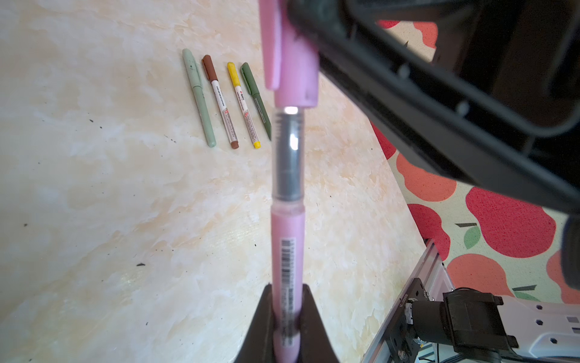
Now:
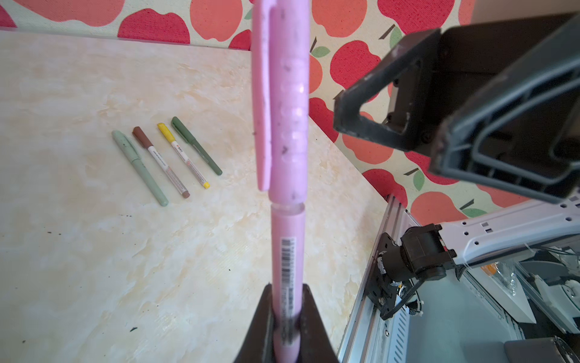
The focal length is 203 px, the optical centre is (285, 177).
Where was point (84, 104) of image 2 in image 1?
[165, 12]
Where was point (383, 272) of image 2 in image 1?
[410, 322]
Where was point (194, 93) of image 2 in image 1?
hidden
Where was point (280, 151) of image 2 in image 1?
moved
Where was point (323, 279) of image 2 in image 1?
[346, 300]
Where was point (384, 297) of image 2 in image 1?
[405, 351]
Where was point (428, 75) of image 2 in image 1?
moved
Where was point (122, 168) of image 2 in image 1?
[181, 89]
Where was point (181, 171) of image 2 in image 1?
[236, 120]
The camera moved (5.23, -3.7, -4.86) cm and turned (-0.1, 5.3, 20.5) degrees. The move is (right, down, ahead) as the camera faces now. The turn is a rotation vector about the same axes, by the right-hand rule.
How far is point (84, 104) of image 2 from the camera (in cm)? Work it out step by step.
In image 1: (165, 12)
Lens distortion: small, but non-square pixels can throw off triangulation
Estimated depth ≈ 32.3 cm
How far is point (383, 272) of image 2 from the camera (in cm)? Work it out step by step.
In image 1: (410, 322)
Lens distortion: small, but non-square pixels can throw off triangulation
Estimated depth ≈ 45.3 cm
